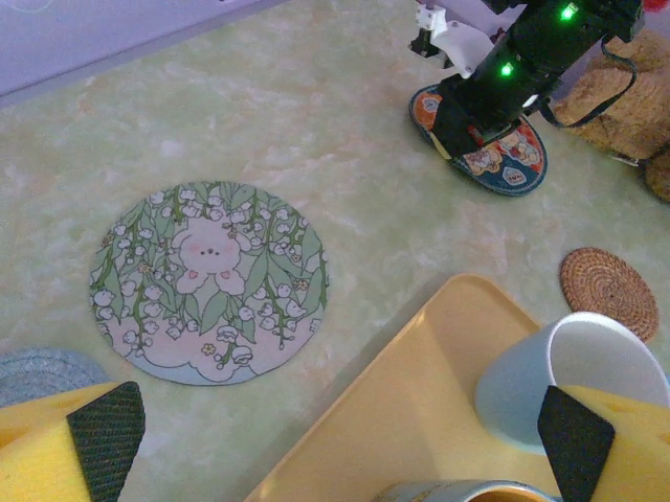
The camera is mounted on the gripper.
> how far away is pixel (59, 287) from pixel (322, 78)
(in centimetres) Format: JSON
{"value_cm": 34.4}
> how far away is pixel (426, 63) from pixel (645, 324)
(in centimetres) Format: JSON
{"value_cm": 39.7}
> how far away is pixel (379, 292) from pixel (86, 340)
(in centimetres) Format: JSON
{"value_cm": 22.4}
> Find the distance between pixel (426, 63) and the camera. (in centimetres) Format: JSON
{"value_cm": 54.3}
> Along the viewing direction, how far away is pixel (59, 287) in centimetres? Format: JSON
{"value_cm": 29.4}
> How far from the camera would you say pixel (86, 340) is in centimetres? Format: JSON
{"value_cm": 28.1}
